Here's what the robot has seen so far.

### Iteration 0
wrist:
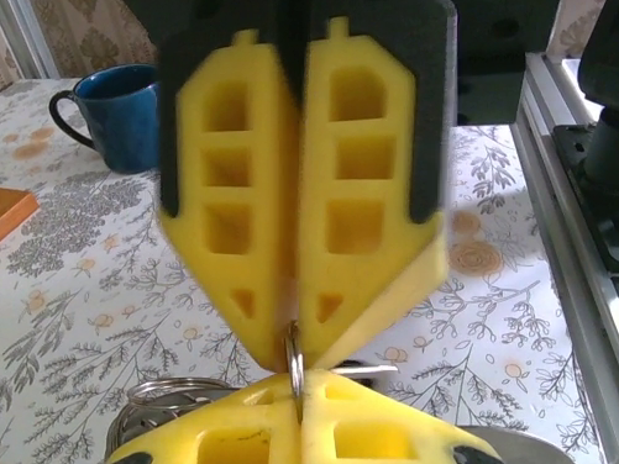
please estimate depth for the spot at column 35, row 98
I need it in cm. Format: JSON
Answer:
{"result_cm": 66.9}
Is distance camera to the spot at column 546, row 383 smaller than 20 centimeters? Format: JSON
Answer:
{"result": false}
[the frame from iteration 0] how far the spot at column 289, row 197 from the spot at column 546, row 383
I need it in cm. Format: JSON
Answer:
{"result_cm": 24.5}

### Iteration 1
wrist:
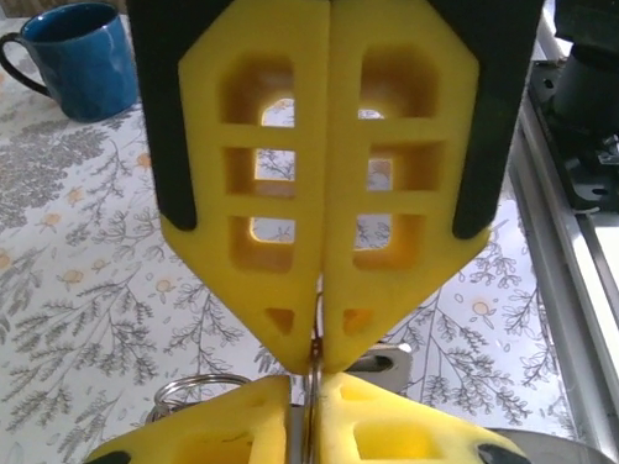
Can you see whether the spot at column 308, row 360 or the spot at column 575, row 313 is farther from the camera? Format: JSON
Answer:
{"result": "spot at column 575, row 313"}
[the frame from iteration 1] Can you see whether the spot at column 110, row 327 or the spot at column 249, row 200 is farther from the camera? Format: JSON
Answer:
{"result": "spot at column 110, row 327"}

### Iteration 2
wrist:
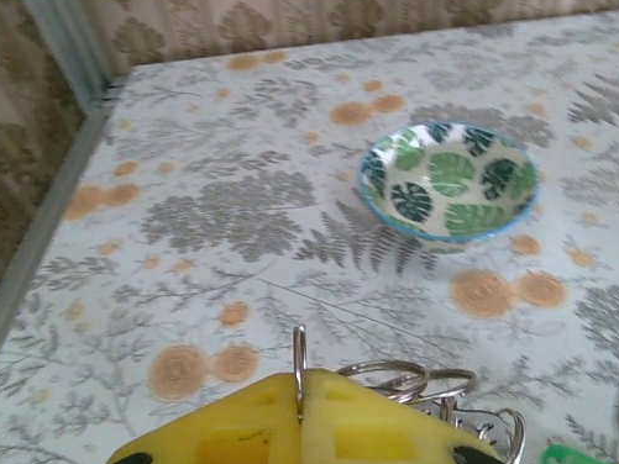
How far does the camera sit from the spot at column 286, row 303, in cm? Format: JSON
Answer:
{"result_cm": 35.5}
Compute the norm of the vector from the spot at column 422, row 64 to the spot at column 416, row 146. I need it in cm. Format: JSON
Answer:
{"result_cm": 20.0}

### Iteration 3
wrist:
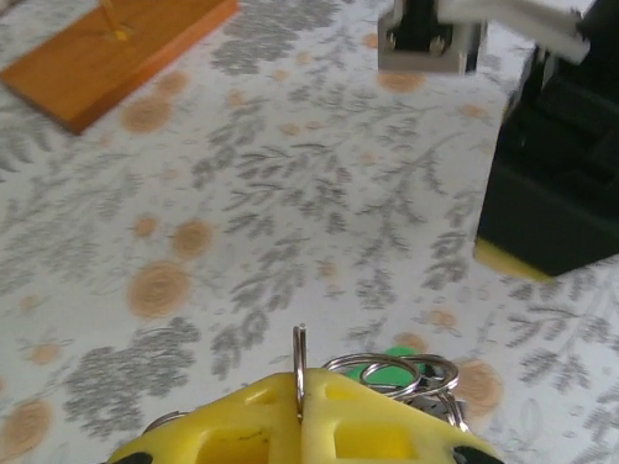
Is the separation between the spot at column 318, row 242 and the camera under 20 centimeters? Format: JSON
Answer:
{"result": false}
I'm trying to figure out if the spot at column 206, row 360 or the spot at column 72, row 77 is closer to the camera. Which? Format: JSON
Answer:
{"result": "spot at column 206, row 360"}
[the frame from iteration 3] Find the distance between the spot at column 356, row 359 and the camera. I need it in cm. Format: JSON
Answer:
{"result_cm": 27.4}
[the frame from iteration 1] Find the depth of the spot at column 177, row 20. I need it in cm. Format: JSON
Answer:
{"result_cm": 6.1}
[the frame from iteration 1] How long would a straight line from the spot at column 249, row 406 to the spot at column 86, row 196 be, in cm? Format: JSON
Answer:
{"result_cm": 35.9}
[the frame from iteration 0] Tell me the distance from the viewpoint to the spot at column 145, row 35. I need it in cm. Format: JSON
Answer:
{"result_cm": 71.8}
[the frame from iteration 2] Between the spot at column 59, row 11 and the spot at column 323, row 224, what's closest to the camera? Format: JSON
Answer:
{"result": "spot at column 323, row 224"}
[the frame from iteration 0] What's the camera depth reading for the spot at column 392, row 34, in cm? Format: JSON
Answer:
{"result_cm": 8.5}
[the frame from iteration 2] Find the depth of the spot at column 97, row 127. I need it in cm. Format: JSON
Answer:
{"result_cm": 57.3}
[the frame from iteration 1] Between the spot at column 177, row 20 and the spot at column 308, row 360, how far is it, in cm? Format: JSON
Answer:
{"result_cm": 5.8}
